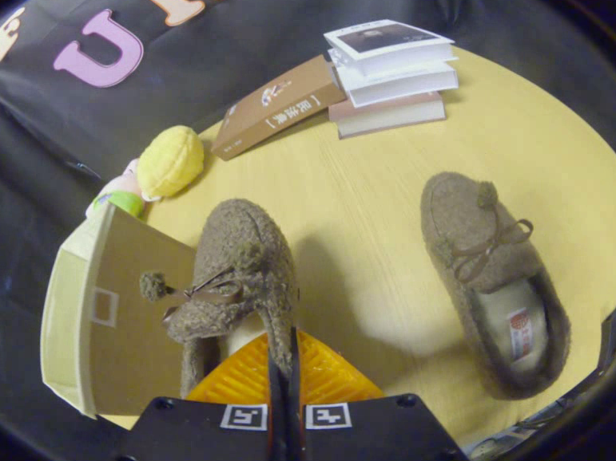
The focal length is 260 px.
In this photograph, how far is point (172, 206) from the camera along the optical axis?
19.17 inches

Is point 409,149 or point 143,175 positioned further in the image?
point 143,175

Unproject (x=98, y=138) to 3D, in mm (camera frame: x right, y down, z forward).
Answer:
(-739, -389, 660)

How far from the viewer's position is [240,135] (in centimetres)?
42.3

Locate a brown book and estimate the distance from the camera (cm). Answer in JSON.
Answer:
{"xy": [276, 106], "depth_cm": 38.6}

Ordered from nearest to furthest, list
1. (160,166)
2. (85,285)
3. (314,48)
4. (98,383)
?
(98,383)
(85,285)
(160,166)
(314,48)

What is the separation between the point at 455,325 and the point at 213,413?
22.5 cm

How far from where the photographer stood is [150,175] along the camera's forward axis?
43.1 centimetres

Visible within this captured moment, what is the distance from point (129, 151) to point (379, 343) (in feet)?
3.300

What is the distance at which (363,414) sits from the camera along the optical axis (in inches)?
2.47

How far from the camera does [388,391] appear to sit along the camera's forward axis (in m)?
0.196

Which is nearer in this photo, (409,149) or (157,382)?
(157,382)

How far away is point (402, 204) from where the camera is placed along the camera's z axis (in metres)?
0.287

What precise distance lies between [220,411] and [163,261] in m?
0.267

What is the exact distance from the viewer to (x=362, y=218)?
0.301 meters

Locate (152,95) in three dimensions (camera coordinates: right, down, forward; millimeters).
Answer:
(-471, -489, 602)

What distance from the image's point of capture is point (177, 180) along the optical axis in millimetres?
452

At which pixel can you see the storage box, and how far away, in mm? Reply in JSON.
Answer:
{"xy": [113, 320], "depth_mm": 186}

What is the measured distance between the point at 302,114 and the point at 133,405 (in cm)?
49.5

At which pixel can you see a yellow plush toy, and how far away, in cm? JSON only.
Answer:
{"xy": [170, 160], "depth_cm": 42.6}
